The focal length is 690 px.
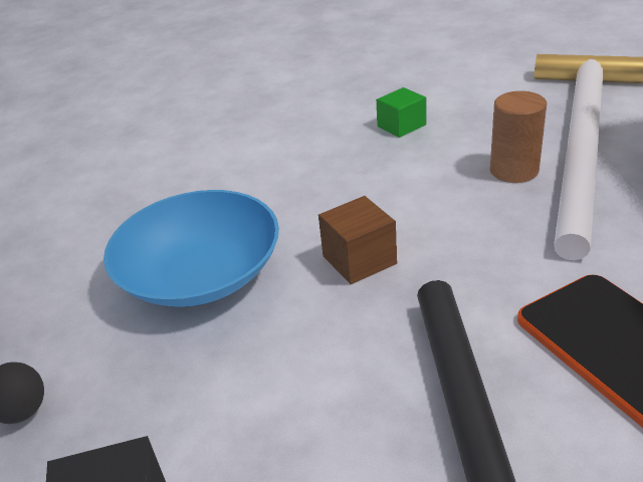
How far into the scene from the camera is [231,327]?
0.501m

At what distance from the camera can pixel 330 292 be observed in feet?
1.711

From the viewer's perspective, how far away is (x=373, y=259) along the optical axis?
52.4cm

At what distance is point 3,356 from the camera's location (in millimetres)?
497

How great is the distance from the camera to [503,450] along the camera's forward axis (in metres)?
0.378

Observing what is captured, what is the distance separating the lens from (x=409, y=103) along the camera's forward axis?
68.1cm

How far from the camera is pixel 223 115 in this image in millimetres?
773

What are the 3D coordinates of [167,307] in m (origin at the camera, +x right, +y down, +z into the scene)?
(-0.119, 0.051, 0.524)

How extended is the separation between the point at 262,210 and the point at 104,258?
0.429ft

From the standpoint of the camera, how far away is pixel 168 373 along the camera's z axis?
471 millimetres

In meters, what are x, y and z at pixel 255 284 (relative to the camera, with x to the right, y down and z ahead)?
(-0.052, 0.034, 0.537)

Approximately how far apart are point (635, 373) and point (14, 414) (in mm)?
386

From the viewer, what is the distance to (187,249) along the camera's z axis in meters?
0.574

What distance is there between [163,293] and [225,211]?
0.311 ft

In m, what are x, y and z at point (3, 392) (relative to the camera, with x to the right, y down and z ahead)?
(-0.200, 0.095, 0.423)

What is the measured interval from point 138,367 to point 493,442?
0.244 meters

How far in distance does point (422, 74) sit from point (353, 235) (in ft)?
1.200
